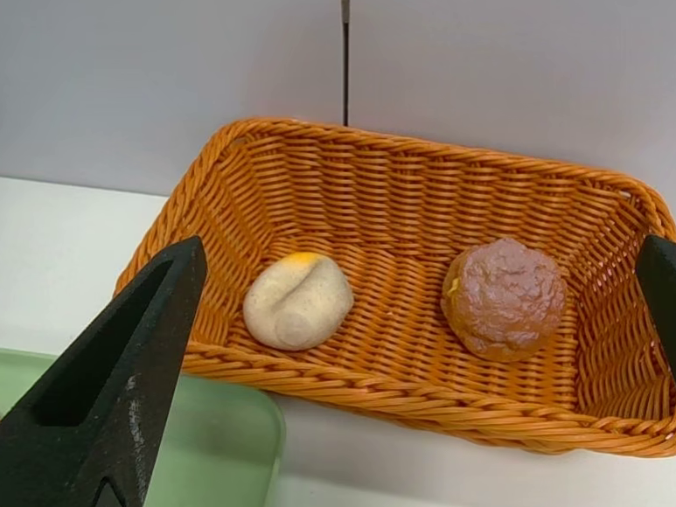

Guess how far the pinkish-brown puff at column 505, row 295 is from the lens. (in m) 0.321
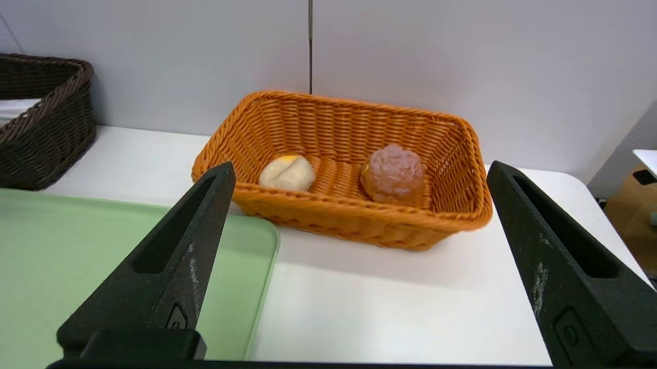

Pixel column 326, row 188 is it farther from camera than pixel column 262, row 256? Yes.
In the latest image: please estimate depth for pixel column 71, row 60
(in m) 0.456
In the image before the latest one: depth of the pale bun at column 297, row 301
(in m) 0.338
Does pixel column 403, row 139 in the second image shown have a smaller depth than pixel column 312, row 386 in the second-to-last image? No.
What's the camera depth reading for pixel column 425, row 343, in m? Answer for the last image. 0.308
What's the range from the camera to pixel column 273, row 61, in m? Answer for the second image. 0.431
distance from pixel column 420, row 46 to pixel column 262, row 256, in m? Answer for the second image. 0.307
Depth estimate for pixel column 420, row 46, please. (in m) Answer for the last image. 0.397
